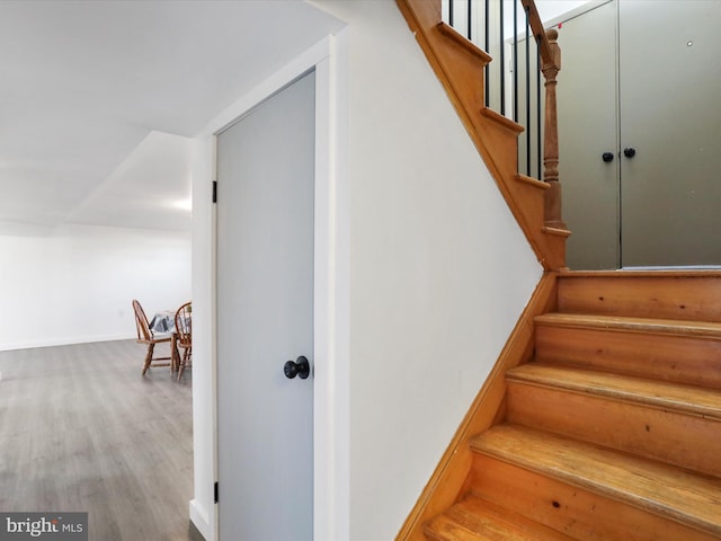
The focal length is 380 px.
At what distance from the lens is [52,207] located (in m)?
4.39

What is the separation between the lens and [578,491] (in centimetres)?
110

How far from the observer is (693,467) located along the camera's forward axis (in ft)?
3.65

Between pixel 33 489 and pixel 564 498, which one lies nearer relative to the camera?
pixel 564 498

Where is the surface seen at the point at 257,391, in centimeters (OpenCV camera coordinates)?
(-38, 45, 144)

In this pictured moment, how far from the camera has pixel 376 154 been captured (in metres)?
1.11

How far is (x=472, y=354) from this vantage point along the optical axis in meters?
1.42

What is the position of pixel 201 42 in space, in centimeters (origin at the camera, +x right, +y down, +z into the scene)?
(-47, -68, 114)

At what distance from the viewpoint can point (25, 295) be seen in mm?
6738

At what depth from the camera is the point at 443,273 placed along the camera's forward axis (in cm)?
130

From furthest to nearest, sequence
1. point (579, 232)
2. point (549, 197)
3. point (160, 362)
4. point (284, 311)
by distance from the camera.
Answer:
1. point (160, 362)
2. point (579, 232)
3. point (549, 197)
4. point (284, 311)

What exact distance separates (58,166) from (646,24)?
4.06 meters

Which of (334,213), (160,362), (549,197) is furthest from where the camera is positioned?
(160,362)

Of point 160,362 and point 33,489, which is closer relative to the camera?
point 33,489

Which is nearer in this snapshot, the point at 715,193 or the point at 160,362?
the point at 715,193

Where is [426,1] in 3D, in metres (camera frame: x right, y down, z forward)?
(0.21, -0.87, 1.24)

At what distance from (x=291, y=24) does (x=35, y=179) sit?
306 cm

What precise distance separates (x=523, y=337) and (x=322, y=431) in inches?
38.7

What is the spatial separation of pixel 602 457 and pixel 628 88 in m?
2.58

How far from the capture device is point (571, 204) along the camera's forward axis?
113 inches

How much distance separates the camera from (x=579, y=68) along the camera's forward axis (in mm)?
2842

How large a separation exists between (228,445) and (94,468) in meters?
1.45

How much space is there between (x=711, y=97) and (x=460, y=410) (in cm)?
262
